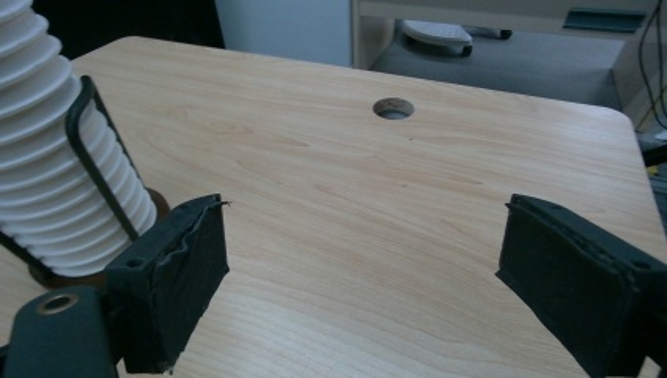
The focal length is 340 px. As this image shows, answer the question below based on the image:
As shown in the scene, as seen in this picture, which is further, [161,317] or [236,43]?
[236,43]

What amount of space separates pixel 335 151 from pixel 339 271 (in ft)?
0.464

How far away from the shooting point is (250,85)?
1.533 feet

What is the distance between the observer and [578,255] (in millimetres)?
69

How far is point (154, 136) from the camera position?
0.392 metres

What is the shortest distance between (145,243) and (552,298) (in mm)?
89

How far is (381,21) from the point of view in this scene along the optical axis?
1765 mm

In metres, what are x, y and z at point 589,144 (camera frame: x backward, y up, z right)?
(-0.340, 0.045, 0.257)

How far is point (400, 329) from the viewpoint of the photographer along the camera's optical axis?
21.7cm

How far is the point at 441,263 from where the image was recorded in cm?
25.1

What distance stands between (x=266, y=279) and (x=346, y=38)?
1435 mm

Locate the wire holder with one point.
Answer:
(93, 167)

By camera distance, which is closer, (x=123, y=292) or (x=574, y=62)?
(x=123, y=292)

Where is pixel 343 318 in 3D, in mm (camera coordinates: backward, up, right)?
(-225, -86, 7)

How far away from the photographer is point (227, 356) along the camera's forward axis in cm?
21.1

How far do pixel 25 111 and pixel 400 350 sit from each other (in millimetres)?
244

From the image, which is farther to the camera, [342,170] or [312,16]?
[312,16]

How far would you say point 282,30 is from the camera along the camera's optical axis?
1.551 meters
